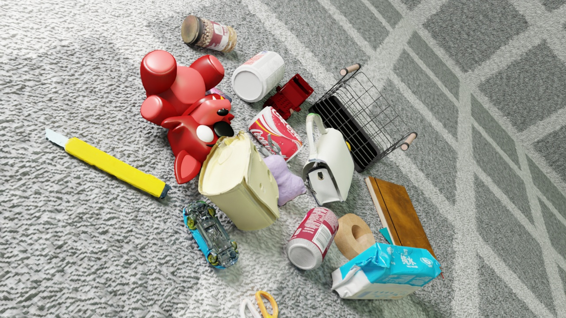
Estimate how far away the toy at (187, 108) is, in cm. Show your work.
Endpoints: (155, 50), (184, 183)
Real size ≈ 21.6 cm
Size in pixels = √((184 − 155)² + (183 − 50)²) = 136 px
Focal length ≈ 410 px
Distance = focal length × real size ÷ size in pixels = 410 × 21.6 ÷ 136 = 65.1 cm
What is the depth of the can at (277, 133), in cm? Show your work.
Endpoints: (256, 114), (295, 154)
Real size ≈ 11.0 cm
Size in pixels = √((295 − 256)² + (154 − 114)²) = 56 px
Distance = focal length × real size ÷ size in pixels = 410 × 11.0 ÷ 56 = 80.5 cm
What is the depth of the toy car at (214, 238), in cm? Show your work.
Endpoints: (191, 202), (231, 265)
Real size ≈ 10.6 cm
Size in pixels = √((231 − 191)² + (265 − 202)²) = 75 px
Distance = focal length × real size ÷ size in pixels = 410 × 10.6 ÷ 75 = 57.9 cm
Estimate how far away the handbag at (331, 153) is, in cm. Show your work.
Endpoints: (321, 118), (315, 200)
Real size ≈ 16.8 cm
Size in pixels = √((321 − 315)² + (200 − 118)²) = 82 px
Distance = focal length × real size ÷ size in pixels = 410 × 16.8 ÷ 82 = 84.0 cm
